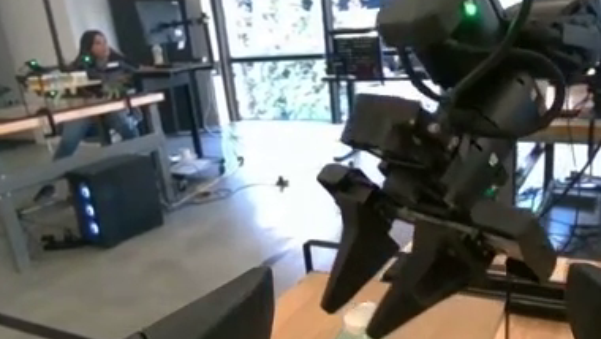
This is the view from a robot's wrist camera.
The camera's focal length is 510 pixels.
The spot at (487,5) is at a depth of 0.31 meters.
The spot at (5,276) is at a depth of 3.02 meters.
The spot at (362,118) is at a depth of 0.32 meters.
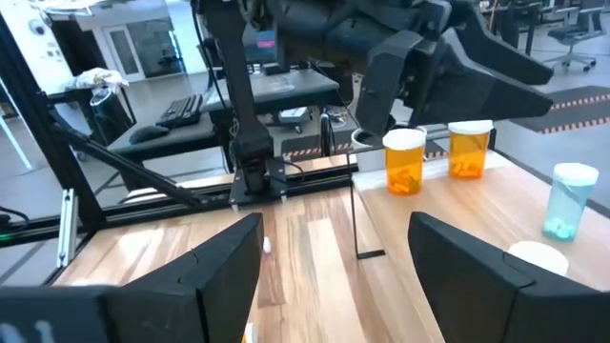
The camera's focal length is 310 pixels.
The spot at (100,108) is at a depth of 1.58 meters.
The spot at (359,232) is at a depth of 0.54 meters.
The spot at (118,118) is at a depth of 1.67 meters.
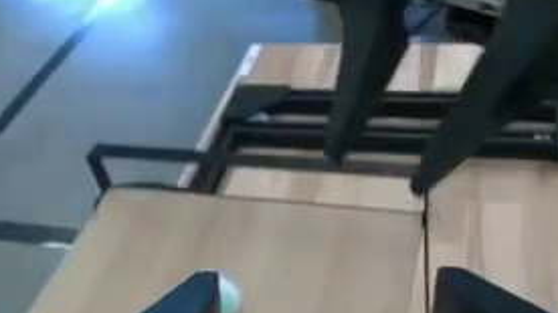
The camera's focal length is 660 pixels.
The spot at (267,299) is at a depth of 0.33 meters.
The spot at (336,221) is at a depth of 0.36 meters.
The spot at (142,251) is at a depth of 0.37 meters.
